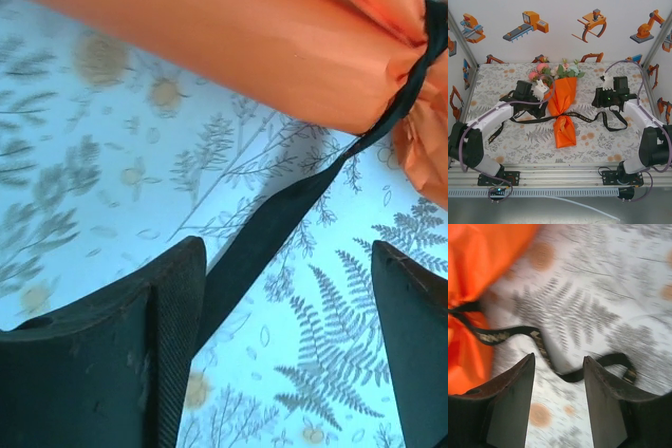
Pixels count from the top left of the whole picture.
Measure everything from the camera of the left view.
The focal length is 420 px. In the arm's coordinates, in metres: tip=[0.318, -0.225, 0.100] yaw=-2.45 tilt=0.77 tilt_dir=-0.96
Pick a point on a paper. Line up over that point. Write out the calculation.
Paper: pixel (214, 25)
Going straight down, the gripper lands at: (276, 212)
Offset right in the image: about -0.026 m
Offset up in the image: about 0.081 m
Image right, in the arm's axes = (cos(yaw), sin(yaw)) = (cos(-2.45), sin(-2.45)) = (-0.770, -0.638)
Image up, in the arm's axes = (-sin(yaw), cos(yaw)) = (0.638, -0.770)
Move = offset right * image right + offset up * image up = -0.026 * (-0.770, -0.638) + 0.081 * (0.638, -0.770) = (0.072, -0.046) m
Target = tip + move = (0.318, -0.225) + (0.072, -0.046) = (0.390, -0.271) m
Length of the move = sqrt(0.072^2 + (-0.046)^2) = 0.085 m
Lined up before moving (within 0.02 m)? 0.085 >= 0.02, so no
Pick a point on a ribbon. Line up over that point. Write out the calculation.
Ribbon: pixel (298, 188)
Going straight down, the gripper lands at: (276, 212)
Offset right in the image: about 0.012 m
Offset up in the image: about 0.013 m
Image right, in the arm's axes = (cos(yaw), sin(yaw)) = (cos(-2.45), sin(-2.45)) = (-0.770, -0.638)
Image up, in the arm's axes = (-sin(yaw), cos(yaw)) = (0.638, -0.770)
Move = offset right * image right + offset up * image up = 0.012 * (-0.770, -0.638) + 0.013 * (0.638, -0.770) = (-0.001, -0.018) m
Target = tip + move = (0.318, -0.225) + (-0.001, -0.018) = (0.317, -0.243) m
Length of the move = sqrt((-0.001)^2 + (-0.018)^2) = 0.018 m
Lined up before moving (within 0.02 m)? 0.018 < 0.02, so yes
